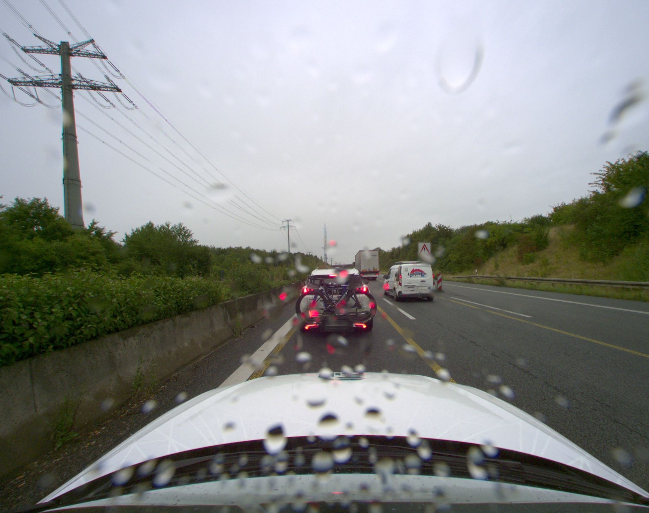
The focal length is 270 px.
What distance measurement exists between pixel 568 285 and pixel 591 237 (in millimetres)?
9706

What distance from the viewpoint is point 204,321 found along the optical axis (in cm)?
540

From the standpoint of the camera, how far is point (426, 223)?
66.2 m

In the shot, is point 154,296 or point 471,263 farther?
point 471,263

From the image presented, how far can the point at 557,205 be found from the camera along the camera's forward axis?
37.0m

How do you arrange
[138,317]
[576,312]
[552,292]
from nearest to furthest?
[138,317] → [576,312] → [552,292]

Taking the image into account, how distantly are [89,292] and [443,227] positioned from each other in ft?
193

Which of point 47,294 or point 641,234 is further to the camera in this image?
point 641,234

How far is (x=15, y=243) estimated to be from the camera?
21856 mm

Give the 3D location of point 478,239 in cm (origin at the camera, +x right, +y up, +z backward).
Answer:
(2184, 237, -3784)

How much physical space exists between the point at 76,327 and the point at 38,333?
1.12 feet

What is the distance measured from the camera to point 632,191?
58.0 ft

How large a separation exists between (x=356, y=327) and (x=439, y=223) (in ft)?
185

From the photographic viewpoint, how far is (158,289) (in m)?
4.43

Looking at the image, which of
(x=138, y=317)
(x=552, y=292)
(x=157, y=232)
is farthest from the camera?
(x=157, y=232)

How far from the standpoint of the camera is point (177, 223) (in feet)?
137

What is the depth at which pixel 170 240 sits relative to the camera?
40594mm

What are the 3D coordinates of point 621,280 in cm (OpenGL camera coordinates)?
(1471, -115, -1281)

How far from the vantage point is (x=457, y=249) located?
4115 cm

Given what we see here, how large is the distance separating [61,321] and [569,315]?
1139 centimetres

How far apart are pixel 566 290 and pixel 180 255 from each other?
146 ft

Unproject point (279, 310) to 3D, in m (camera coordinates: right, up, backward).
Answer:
(-1.67, -2.03, -10.37)

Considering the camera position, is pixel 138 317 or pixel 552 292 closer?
pixel 138 317
